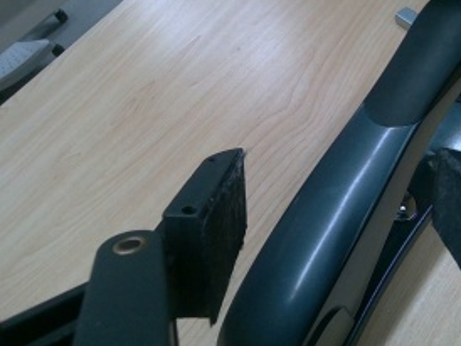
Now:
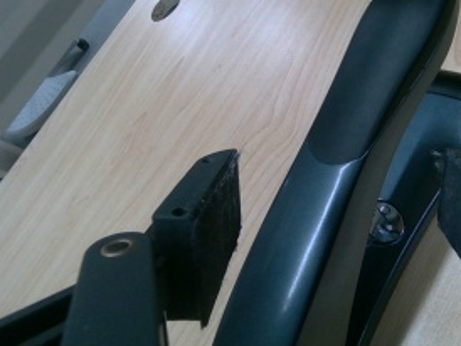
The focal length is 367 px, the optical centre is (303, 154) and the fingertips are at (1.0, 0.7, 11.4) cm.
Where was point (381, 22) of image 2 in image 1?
[440, 16]
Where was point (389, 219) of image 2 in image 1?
[404, 203]
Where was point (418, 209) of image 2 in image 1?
[424, 200]
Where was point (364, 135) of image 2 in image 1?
[420, 103]
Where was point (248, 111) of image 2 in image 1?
[265, 93]
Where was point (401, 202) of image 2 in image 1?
[415, 189]
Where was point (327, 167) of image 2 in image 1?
[382, 128]
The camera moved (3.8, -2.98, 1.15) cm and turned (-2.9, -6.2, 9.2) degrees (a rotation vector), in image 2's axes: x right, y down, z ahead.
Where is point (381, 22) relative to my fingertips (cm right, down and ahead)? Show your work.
Same point in image 1: (440, 16)
Lens distortion: small
Corrected for the turn = (440, 16) rotated by (2.9, 6.2, -9.2) degrees = (463, -37)
Parallax in x = 463 − 381 = 82 px
Pixels from centre = 463 − 303 = 160 px
Depth = (focal length × move right − pixels from centre × move ahead) / parallax = (367 × 3.8 − 160 × 1.15) / 82 = (1394.6 − 184) / 82 = 1210.6 / 82 = 14.8 cm
Right of the camera = (x − centre x) × depth / focal length = (381 − 303) × 14.8 / 367 = 3.1 cm
Down from the camera = (y − centre y) × depth / focal length = (22 − 154) × 14.8 / 367 = -5.3 cm
Offset = (right, down, depth) − fingertips = (3.1, -5.3, 14.8) − (1.0, 0.7, 11.4) = (2.1, -6.0, 3.4) cm
If I closed now, would that point be between the fingertips? no
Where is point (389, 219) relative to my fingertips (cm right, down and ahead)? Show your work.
Same point in image 1: (404, 203)
Lens distortion: small
Corrected for the turn = (404, 203) rotated by (2.9, 6.2, -9.2) degrees = (453, 165)
Parallax in x = 453 − 389 = 64 px
Pixels from centre = 453 − 303 = 150 px
Depth = (focal length × move right − pixels from centre × move ahead) / parallax = (367 × 3.8 − 150 × 1.15) / 64 = (1394.6 − 172.5) / 64 = 1222.1 / 64 = 19.1 cm
Right of the camera = (x − centre x) × depth / focal length = (389 − 303) × 19.1 / 367 = 4.5 cm
Down from the camera = (y − centre y) × depth / focal length = (219 − 154) × 19.1 / 367 = 3.4 cm
Offset = (right, down, depth) − fingertips = (4.5, 3.4, 19.1) − (1.0, 0.7, 11.4) = (3.5, 2.7, 7.7) cm
If I closed now, would that point be between the fingertips? no
